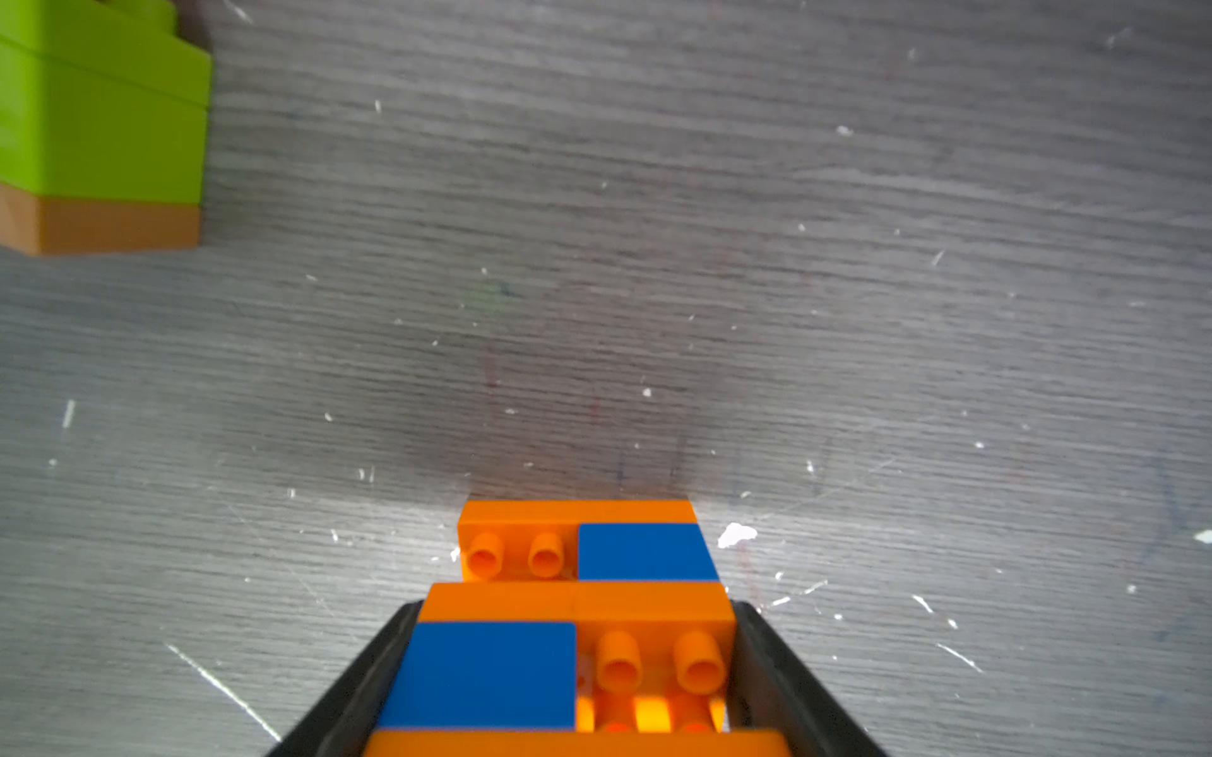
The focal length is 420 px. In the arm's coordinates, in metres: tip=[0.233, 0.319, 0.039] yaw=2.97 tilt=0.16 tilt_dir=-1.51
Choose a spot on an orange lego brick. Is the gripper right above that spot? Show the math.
Orange lego brick: at (515, 537)
Where the gripper would land: (592, 622)
Gap right in the image ~ -0.021 m
Gap up in the image ~ 0.009 m
Image right, in the arm's axes = (cos(yaw), sin(yaw)) = (cos(2.97), sin(2.97)) = (-0.985, 0.171)
Image up, in the arm's axes = (-sin(yaw), cos(yaw)) = (-0.171, -0.985)
Move = gap right * image right + gap up * image up = -0.021 * (-0.985, 0.171) + 0.009 * (-0.171, -0.985) = (0.019, -0.012) m
Target = tip + move = (0.233, 0.319) + (0.019, -0.012) = (0.252, 0.307) m
Length of the move = sqrt(0.019**2 + (-0.012)**2) = 0.022 m
Lined up (within 0.02 m)? 0.022 >= 0.02, so no
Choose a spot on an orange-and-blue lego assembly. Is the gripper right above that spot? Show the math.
Orange-and-blue lego assembly: at (545, 660)
Where the gripper would land: (592, 622)
Gap right in the image ~ -0.008 m
Gap up in the image ~ 0.010 m, ignoring height (the point only appears below the landing spot because of the viewpoint)
Image right, in the arm's axes = (cos(yaw), sin(yaw)) = (cos(2.97), sin(2.97)) = (-0.985, 0.171)
Image up, in the arm's axes = (-sin(yaw), cos(yaw)) = (-0.171, -0.985)
Move = gap right * image right + gap up * image up = -0.008 * (-0.985, 0.171) + 0.010 * (-0.171, -0.985) = (0.006, -0.011) m
Target = tip + move = (0.233, 0.319) + (0.006, -0.011) = (0.239, 0.308) m
Length of the move = sqrt(0.006**2 + (-0.011)**2) = 0.013 m
Lined up (within 0.02 m)? 0.013 < 0.02, so yes
